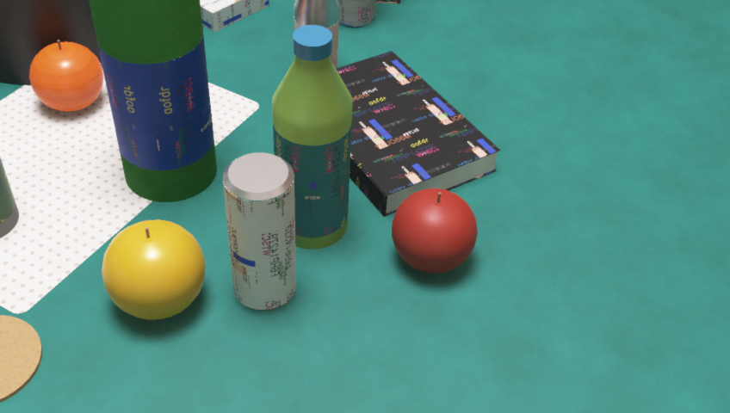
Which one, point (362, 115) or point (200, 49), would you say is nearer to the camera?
point (200, 49)

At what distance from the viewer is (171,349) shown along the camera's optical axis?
0.679 meters

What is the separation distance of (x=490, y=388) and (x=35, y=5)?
581mm

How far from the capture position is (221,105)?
2.983 ft

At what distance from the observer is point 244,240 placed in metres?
0.652

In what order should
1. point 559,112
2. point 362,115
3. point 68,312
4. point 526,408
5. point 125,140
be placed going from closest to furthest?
1. point 526,408
2. point 68,312
3. point 125,140
4. point 362,115
5. point 559,112

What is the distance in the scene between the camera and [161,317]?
680 millimetres

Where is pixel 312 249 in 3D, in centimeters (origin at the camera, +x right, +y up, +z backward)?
(-4.7, -3.8, -76.5)

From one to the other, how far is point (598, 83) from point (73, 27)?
0.577 metres

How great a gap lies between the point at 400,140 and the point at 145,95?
252 millimetres

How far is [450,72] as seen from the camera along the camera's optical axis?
972 millimetres

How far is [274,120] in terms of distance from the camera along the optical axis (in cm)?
69.1

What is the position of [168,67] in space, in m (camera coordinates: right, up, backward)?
(-0.161, 0.114, -0.700)

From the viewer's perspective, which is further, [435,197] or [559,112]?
[559,112]

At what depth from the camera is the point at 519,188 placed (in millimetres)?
835

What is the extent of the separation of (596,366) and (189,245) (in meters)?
0.339

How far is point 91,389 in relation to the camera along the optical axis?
650 millimetres
